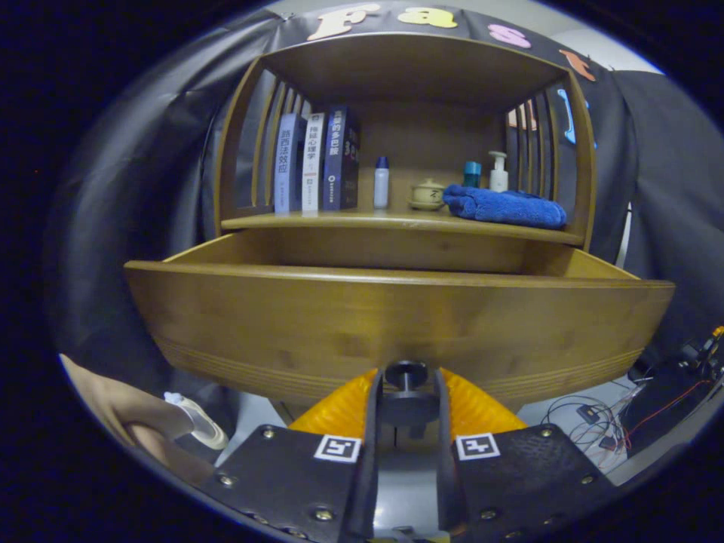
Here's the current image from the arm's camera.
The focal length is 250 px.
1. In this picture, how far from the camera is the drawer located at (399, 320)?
Looks like 5.4 inches.
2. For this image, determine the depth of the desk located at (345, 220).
Its depth is about 11.7 inches.
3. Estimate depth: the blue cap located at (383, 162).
19.9 inches from the camera.
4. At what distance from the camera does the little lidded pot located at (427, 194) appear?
The camera is 19.4 inches from the little lidded pot located at (427, 194).
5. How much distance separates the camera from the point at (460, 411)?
3.3 inches.
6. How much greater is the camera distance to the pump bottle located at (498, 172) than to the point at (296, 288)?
12.9 inches farther.
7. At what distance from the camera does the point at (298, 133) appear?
17.2 inches.
